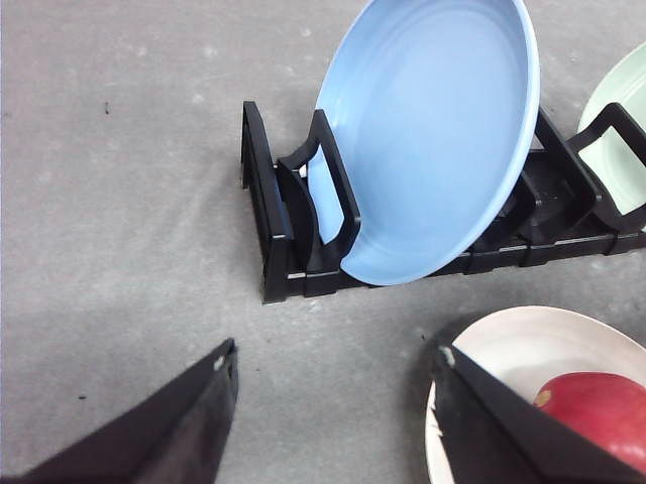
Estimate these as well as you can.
**Tell me the distance between point (502, 103) and the pomegranate at (597, 413). Answer in a sentence. Write "skip" for anything that's not in the picture.**
The distance of point (502, 103) from the pomegranate at (597, 413) is about 172mm.

**From where the camera is, is point (631, 92) the more distant one compared to the white plate at (535, 342)? Write "skip" for anything that's not in the picture.**
yes

**Give the depth of the blue plate at (435, 131) relative to the camera. Answer in a sentence. Write "skip" for anything that's not in the picture.**
From where the picture was taken, the blue plate at (435, 131) is about 290mm away.

**What distance is point (96, 187) from the camera at? Tell me briefly.**
The range from the camera to point (96, 187) is 350mm.

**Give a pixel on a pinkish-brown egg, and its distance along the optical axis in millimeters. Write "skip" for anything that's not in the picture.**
skip

